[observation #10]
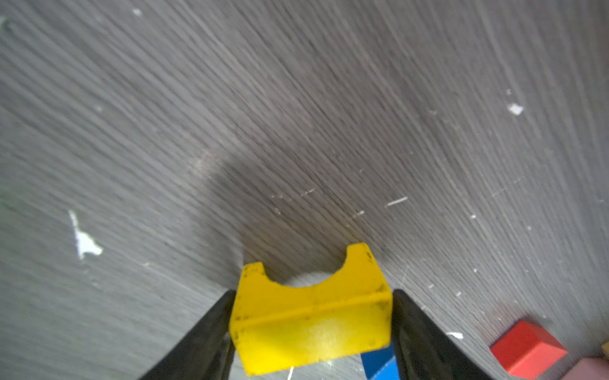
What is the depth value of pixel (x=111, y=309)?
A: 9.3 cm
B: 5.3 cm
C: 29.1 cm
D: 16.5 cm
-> A: 9.3 cm
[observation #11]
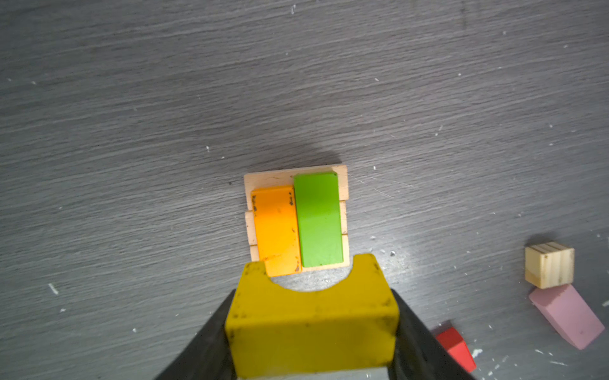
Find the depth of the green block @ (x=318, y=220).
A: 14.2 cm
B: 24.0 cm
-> A: 14.2 cm
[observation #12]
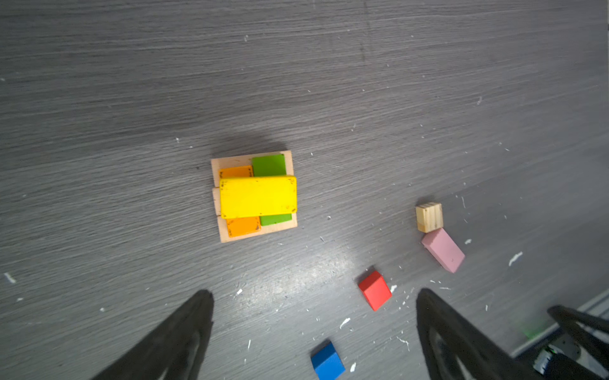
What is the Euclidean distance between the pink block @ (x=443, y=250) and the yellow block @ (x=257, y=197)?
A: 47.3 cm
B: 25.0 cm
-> B: 25.0 cm
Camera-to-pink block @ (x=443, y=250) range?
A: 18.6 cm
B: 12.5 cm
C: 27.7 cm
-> C: 27.7 cm
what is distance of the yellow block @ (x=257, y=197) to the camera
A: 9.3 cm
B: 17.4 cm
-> B: 17.4 cm
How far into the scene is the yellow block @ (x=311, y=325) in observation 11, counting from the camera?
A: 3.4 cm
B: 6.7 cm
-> B: 6.7 cm
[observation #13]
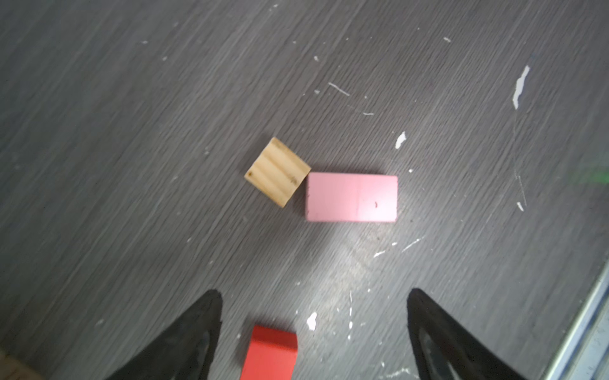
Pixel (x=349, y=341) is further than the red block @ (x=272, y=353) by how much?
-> 2.2 cm
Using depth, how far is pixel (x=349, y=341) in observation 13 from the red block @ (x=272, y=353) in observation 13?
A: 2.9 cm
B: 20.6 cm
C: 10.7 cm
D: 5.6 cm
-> D: 5.6 cm
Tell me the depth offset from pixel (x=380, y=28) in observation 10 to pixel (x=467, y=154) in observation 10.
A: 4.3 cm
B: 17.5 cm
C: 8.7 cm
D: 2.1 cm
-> D: 2.1 cm
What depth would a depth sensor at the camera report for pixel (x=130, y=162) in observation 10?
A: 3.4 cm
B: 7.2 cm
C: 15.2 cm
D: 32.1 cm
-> B: 7.2 cm
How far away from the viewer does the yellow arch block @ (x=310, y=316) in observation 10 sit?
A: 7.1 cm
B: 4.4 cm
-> A: 7.1 cm
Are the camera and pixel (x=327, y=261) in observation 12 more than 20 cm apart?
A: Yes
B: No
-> A: Yes
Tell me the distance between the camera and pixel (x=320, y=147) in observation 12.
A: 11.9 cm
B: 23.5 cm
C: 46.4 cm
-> B: 23.5 cm
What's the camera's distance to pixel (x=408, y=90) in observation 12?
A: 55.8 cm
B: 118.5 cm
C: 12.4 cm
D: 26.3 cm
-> D: 26.3 cm
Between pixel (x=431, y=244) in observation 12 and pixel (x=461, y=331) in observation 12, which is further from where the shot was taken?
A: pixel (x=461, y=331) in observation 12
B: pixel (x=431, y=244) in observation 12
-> B: pixel (x=431, y=244) in observation 12
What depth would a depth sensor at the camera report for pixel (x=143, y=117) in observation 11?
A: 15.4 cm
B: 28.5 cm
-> A: 15.4 cm
